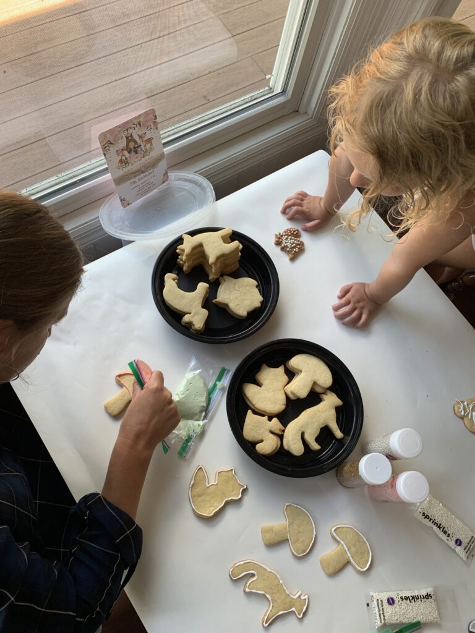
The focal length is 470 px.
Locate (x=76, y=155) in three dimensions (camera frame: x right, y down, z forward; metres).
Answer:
(-0.36, -0.36, 1.06)

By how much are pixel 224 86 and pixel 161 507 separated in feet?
3.26

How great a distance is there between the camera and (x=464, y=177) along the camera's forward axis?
27.4 inches

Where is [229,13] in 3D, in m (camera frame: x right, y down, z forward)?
(-0.02, -0.68, 1.06)

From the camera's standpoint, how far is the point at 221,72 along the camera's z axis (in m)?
1.16

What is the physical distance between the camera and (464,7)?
1.33 meters

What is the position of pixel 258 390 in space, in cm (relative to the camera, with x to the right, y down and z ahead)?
(4, 13, 82)

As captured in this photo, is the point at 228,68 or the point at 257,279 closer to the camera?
the point at 257,279

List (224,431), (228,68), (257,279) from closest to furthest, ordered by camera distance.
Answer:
(224,431)
(257,279)
(228,68)

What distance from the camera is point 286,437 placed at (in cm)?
79

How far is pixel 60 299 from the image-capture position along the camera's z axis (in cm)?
64

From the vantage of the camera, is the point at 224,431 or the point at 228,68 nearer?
the point at 224,431

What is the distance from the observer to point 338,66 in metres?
1.20

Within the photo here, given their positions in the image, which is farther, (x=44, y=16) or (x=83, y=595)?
(x=44, y=16)

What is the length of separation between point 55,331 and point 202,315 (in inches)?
10.7

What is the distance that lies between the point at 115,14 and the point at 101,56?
0.08 m

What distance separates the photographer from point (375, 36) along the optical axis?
1.15 meters

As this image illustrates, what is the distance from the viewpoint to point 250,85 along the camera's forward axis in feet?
4.05

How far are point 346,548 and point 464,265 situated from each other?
34.3 inches

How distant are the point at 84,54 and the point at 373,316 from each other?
777 mm

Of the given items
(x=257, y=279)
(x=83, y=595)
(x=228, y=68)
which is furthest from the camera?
(x=228, y=68)

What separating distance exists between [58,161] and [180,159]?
1.01 ft

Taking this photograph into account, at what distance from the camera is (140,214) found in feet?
3.41
